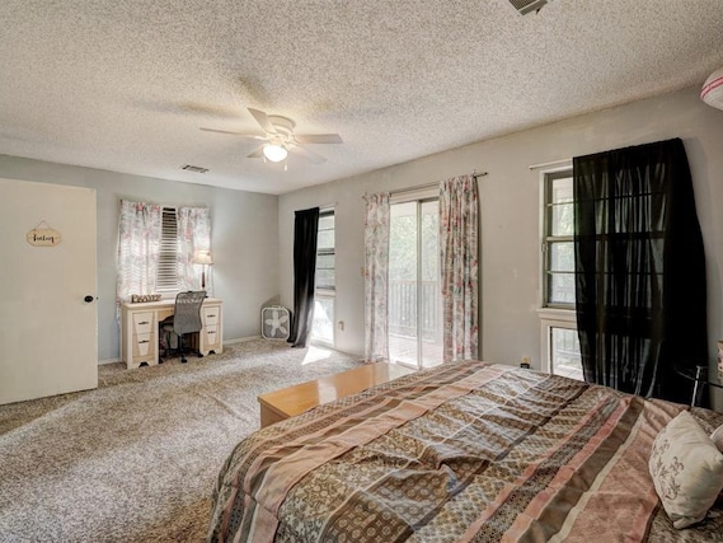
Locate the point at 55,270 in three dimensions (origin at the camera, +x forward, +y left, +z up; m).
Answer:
(3.65, 3.00, 0.01)

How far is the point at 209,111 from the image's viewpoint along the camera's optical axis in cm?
285

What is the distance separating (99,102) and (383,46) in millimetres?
2216

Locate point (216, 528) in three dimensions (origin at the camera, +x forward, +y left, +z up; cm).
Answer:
(128, 51, -91)

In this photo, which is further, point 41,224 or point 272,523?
point 41,224

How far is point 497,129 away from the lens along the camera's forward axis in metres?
3.14

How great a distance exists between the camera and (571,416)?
157 centimetres

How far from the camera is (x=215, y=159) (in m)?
4.20

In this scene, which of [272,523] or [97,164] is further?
[97,164]

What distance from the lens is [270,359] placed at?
4877 mm

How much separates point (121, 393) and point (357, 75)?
3690mm

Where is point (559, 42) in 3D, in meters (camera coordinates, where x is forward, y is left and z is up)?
(1.90, -1.09, 1.26)

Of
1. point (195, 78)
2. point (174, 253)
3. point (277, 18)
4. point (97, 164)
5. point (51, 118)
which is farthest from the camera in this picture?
point (174, 253)

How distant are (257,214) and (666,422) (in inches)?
231

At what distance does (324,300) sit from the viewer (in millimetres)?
5641

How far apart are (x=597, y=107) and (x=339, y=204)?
3.29 meters

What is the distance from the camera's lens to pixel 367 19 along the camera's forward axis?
5.84ft

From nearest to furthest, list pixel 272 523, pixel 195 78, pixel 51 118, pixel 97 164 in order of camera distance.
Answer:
1. pixel 272 523
2. pixel 195 78
3. pixel 51 118
4. pixel 97 164

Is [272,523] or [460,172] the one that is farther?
[460,172]

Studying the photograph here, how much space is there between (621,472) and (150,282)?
553 cm

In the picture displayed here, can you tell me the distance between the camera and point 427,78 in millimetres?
2307

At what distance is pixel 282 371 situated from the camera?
169 inches

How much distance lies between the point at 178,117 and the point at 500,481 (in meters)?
3.33
